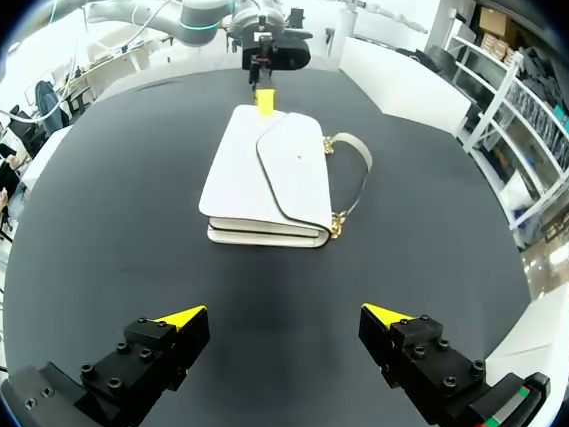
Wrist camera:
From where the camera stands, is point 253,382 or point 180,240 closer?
point 253,382
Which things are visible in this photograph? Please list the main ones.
Handbag, table, robot grippers, shelving, cardboard box
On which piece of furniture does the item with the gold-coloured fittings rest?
On the dark grey table
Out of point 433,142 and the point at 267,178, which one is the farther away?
point 433,142
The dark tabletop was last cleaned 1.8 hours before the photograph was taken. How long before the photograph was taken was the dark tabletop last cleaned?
The dark tabletop was last cleaned 1.8 hours before the photograph was taken.
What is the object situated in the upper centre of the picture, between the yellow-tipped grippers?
It is a white handbag with gold-coloured hardware.
